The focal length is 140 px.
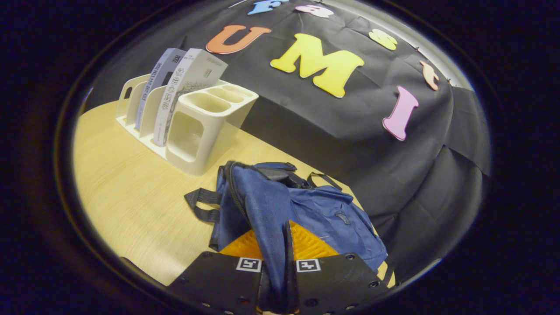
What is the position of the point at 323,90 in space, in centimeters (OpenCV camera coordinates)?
(19.6, -38.2, 49.8)

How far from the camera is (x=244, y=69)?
49.3 centimetres

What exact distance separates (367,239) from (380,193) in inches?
20.44

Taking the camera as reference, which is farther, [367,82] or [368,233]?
[367,82]

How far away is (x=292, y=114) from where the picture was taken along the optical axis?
55.4 cm

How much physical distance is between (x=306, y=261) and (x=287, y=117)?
58.8 cm

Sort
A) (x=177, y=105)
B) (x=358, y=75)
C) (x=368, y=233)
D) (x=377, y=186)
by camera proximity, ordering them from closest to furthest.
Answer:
(x=177, y=105) → (x=368, y=233) → (x=358, y=75) → (x=377, y=186)

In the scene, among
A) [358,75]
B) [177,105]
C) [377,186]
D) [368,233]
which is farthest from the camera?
[377,186]

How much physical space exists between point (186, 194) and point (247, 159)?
23.7cm

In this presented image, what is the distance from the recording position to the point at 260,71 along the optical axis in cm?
49.4

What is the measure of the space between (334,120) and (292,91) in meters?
0.227

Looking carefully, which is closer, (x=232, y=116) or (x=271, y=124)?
(x=232, y=116)

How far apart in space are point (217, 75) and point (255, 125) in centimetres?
32.9

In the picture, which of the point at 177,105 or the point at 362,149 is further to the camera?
the point at 362,149

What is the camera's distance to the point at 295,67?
0.470 metres

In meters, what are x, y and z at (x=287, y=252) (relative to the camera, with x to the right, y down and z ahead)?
(0.007, 0.064, 0.085)

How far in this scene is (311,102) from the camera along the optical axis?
1.725 feet

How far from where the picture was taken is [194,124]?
235 mm

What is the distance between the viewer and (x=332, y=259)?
0.209 feet

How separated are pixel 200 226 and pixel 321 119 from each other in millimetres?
582

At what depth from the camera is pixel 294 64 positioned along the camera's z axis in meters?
0.463

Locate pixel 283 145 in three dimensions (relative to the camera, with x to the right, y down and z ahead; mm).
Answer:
(26, -131, 635)

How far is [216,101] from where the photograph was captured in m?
0.257
